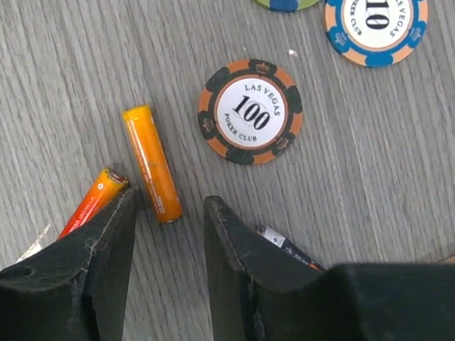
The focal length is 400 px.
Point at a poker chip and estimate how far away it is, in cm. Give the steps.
Position in the image: (376, 10)
Edge pixels: (324, 13), (428, 13)
Apparent span = 428 - 324 = 104 px
True span ≈ 4.1 cm
Depth = focal length * true span / apparent span = 400 * 4.1 / 104 = 15.8 cm
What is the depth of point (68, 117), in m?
0.150
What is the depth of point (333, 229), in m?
0.157
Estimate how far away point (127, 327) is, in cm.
15.6
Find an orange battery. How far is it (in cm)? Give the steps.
Position in the image: (140, 122)
Edge pixels: (135, 108), (170, 221)
Apparent span = sqrt((170 - 135)^2 + (221 - 108)^2) = 118 px
True span ≈ 4.3 cm
Depth = focal length * true span / apparent span = 400 * 4.3 / 118 = 14.6 cm
